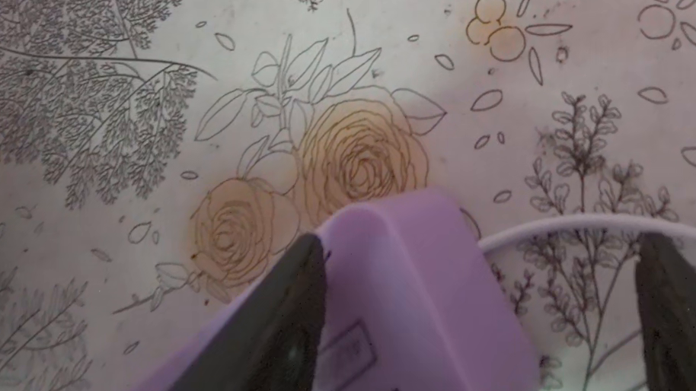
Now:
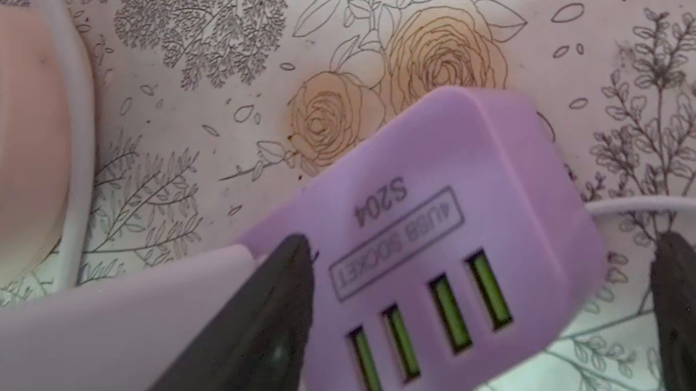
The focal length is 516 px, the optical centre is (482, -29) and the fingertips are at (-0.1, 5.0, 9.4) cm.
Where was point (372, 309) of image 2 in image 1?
out of view
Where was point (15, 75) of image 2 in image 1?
out of view
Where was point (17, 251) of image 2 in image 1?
out of view
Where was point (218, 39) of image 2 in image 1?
[109, 148]
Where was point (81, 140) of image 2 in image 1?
out of view
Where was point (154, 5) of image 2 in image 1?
[32, 112]
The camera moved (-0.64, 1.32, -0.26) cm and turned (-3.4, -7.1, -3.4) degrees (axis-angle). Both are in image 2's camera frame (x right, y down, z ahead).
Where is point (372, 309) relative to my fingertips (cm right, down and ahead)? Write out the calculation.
Same point in image 1: out of view, so can't triangulate
Depth ~ 10.0 cm
Right of the camera ~ -2.1 cm
Down from the camera ~ 6.2 cm
Offset = (right, down, depth) - fingertips = (-2.1, 6.2, 10.0) - (-0.1, 5.0, 9.4) = (-2.0, 1.2, 0.6) cm
Between the fingers? maybe
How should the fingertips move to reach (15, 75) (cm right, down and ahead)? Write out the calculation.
Same point in image 1: out of view, so can't triangulate
Depth ~ 18.1 cm
Right of the camera = (x - centre x) * depth / focal length = (15 - 482) * 18.1 / 516 = -16.4 cm
Down from the camera = (y - centre y) * depth / focal length = (75 - (-29)) * 18.1 / 516 = 3.6 cm
Offset = (right, down, depth) - fingertips = (-16.4, 3.6, 18.1) - (-0.1, 5.0, 9.4) = (-16.3, -1.4, 8.7) cm
Between the fingers? no
